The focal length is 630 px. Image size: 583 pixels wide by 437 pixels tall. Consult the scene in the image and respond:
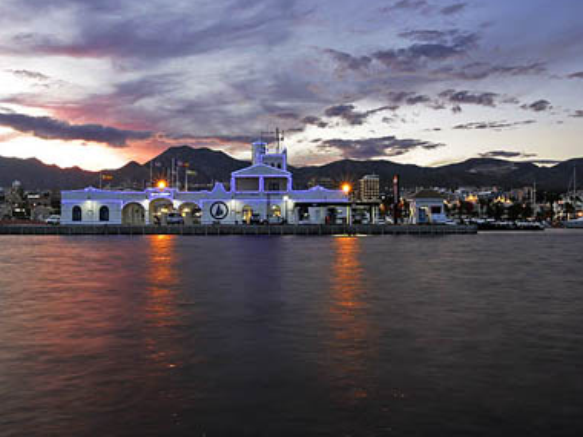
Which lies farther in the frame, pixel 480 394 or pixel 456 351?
pixel 456 351

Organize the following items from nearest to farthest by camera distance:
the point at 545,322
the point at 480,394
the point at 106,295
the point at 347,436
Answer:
1. the point at 347,436
2. the point at 480,394
3. the point at 545,322
4. the point at 106,295

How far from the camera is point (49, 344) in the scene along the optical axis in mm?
13561

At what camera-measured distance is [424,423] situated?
8.42m

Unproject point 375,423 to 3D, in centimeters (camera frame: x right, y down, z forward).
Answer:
(107, 267, 834)

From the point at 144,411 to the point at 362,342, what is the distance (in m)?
6.55

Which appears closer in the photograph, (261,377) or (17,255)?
(261,377)

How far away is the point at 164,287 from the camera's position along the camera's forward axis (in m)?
24.9

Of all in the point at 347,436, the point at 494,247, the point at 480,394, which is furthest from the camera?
the point at 494,247

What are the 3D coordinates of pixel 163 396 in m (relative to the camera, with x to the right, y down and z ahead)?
(-1.94, 2.68, 9.48)

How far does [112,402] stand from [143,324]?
7.32 m

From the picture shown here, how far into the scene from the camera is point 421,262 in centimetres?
3762

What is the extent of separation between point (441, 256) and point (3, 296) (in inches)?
1144

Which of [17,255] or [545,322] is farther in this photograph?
[17,255]

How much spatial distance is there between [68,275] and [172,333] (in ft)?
56.2

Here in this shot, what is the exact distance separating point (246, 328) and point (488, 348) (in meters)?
5.62

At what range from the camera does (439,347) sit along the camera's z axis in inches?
540

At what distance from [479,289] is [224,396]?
57.2ft

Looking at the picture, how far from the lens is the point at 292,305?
1981 cm

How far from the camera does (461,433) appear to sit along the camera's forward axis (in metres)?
8.04

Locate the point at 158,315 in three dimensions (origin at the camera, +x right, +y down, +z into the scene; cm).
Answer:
(-379, 275, 1787)

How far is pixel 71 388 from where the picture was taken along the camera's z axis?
9868 mm

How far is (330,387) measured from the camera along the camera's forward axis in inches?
402
